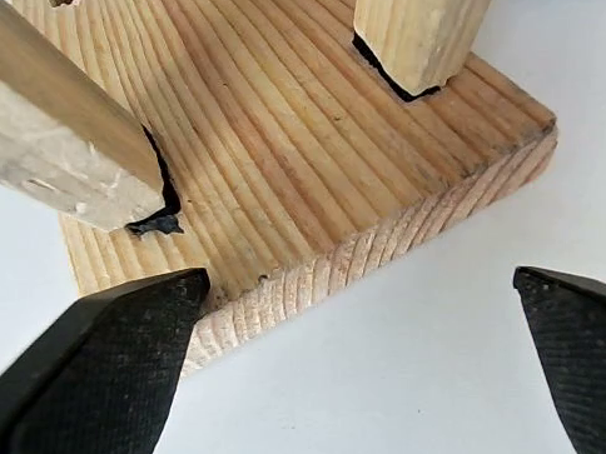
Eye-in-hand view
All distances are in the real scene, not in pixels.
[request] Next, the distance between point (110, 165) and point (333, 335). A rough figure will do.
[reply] roughly 7 centimetres
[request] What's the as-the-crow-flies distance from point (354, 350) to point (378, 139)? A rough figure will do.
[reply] I'd say 6 centimetres.
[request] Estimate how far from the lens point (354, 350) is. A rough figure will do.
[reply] About 11 centimetres.
